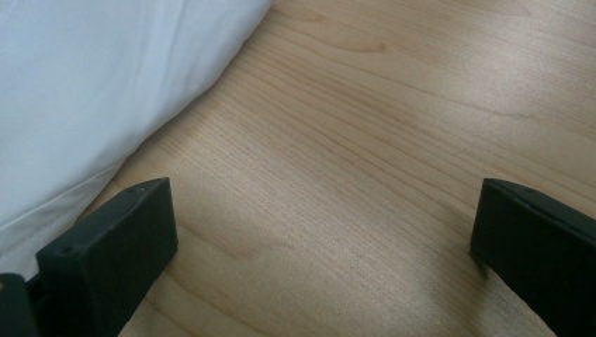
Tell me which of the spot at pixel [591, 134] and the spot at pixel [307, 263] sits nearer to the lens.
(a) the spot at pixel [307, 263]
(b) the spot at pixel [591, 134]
a
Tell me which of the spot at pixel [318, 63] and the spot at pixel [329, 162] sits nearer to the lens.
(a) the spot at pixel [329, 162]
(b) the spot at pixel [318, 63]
a
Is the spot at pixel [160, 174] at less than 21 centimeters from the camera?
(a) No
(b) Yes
b
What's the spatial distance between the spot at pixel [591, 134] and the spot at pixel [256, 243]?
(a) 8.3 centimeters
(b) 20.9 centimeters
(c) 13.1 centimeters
c
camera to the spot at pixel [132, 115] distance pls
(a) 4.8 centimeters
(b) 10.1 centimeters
b
